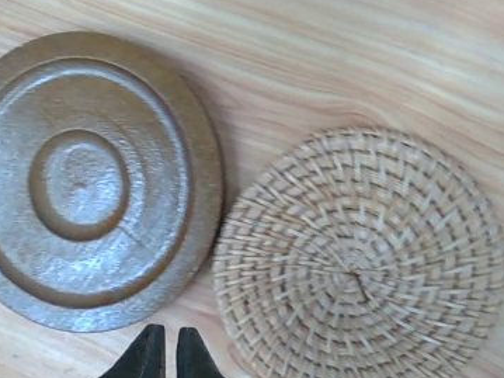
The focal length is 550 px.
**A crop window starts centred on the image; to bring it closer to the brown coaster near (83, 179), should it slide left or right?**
left

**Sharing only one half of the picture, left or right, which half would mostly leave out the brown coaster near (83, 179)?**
right

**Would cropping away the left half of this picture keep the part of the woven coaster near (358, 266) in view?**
yes

